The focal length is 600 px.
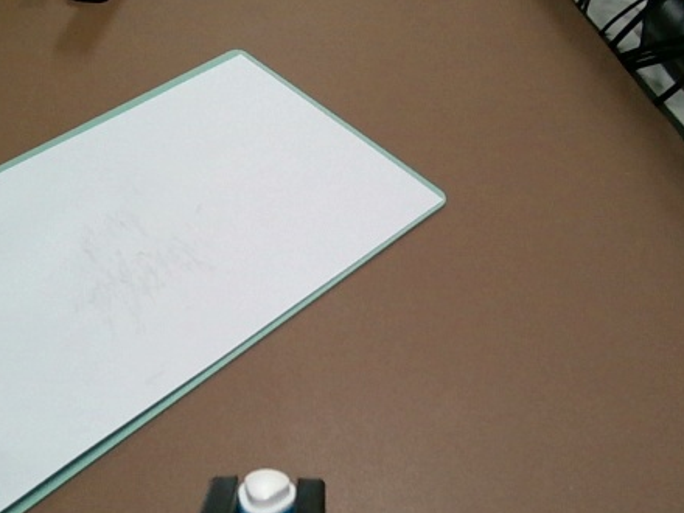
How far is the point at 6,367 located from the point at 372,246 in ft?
0.691

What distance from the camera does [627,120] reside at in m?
0.440

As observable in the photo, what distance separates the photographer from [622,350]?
0.322m

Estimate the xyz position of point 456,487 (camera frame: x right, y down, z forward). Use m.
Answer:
(0.052, 0.106, 0.272)

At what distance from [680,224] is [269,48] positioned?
320mm

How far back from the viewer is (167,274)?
341 millimetres

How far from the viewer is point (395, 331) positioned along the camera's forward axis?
1.064 ft

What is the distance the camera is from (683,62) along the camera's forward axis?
1.538 feet

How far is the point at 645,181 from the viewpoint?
40.3 centimetres

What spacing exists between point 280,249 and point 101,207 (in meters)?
0.119

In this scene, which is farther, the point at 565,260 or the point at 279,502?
the point at 565,260

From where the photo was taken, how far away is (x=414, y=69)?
0.474 meters

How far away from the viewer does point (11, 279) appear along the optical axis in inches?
13.20

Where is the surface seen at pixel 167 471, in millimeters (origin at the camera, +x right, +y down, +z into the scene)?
(-82, 101, 271)

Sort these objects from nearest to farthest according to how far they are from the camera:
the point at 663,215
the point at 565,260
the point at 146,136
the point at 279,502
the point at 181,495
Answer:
the point at 279,502 < the point at 181,495 < the point at 565,260 < the point at 663,215 < the point at 146,136

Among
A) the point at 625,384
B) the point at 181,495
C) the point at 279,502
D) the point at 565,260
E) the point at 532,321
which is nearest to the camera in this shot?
the point at 279,502

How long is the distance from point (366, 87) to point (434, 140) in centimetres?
7.3

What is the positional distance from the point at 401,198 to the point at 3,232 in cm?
24.6

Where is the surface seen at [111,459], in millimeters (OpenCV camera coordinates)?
(-110, 97, 275)

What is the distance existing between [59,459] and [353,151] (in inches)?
10.20

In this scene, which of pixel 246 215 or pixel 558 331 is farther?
pixel 246 215

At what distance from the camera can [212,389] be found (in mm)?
299

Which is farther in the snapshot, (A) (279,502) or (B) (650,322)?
(B) (650,322)
